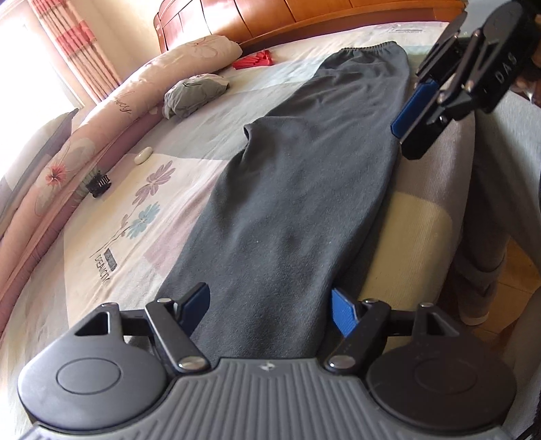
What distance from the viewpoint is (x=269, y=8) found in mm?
787

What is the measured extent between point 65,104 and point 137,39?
3.078 feet

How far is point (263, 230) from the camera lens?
0.208 m

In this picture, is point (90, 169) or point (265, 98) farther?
point (90, 169)

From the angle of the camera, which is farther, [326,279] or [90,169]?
[90,169]

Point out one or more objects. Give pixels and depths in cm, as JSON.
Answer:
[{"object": "white case", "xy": [144, 155], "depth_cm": 57.0}, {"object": "black hair clip", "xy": [99, 183], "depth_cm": 60.5}, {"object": "folded grey garment", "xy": [195, 94], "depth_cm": 61.4}, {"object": "floral sheet", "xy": [109, 216], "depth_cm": 45.9}]

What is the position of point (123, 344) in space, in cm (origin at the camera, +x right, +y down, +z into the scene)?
(-4.4, 3.7, 6.0)

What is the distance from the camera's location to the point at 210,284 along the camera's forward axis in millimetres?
193

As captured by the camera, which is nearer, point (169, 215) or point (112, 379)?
point (112, 379)

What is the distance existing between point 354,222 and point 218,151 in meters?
0.280

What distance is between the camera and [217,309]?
176 millimetres

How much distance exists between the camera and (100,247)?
38.5 centimetres

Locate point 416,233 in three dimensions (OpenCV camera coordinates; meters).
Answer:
(0.105, 0.009, 0.163)

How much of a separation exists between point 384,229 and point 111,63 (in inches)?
106.17

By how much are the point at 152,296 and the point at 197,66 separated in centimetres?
92.7

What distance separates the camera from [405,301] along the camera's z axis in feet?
0.455

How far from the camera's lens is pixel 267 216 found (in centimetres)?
21.8

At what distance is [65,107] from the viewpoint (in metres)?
1.690
